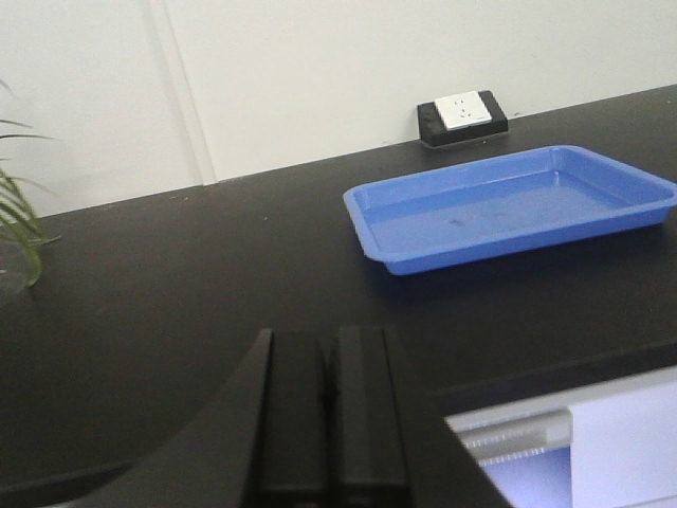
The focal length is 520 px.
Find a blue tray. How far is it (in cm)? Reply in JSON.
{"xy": [459, 214], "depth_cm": 64.9}
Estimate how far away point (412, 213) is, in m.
0.68
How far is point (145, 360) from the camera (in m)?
0.48
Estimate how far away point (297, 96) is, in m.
0.99
